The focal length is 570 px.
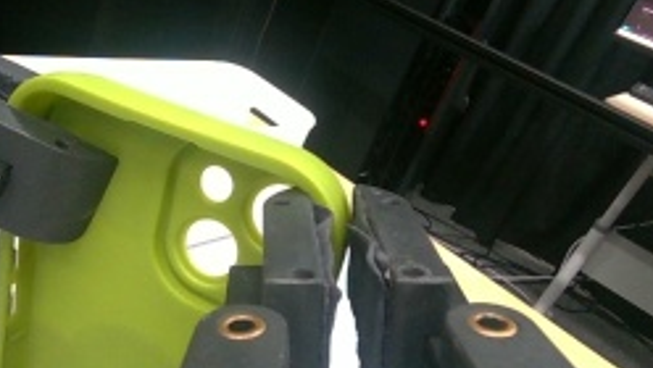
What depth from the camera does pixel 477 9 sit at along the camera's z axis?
156.3cm

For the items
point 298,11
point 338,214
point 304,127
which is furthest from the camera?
point 298,11

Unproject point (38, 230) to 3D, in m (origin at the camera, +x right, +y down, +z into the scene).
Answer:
(-0.058, 0.009, 0.111)

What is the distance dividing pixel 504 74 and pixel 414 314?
1.165m

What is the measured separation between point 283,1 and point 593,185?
48.74 inches

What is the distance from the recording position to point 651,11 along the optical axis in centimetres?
150.4

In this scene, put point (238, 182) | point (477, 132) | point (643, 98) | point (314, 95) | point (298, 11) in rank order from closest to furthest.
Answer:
point (238, 182), point (643, 98), point (298, 11), point (314, 95), point (477, 132)

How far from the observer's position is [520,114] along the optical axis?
81.03 inches

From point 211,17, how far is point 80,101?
139.6cm

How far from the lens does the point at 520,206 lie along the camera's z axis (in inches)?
85.56

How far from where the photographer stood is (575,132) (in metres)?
2.022

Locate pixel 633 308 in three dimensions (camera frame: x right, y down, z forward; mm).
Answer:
(1024, 422, 1990)

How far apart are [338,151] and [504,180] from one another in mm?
748

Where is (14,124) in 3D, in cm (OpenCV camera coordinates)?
(-5.9, -1.1, 10.3)

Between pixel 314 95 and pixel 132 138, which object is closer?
pixel 132 138

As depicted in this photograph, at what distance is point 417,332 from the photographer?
0.239ft

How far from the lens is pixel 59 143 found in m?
0.109

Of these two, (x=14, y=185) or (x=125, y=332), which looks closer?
(x=14, y=185)

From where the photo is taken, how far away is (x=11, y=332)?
0.438 feet

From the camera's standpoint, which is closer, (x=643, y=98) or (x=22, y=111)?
(x=22, y=111)

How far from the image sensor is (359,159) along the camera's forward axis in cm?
169.0

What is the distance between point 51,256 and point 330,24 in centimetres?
156.0
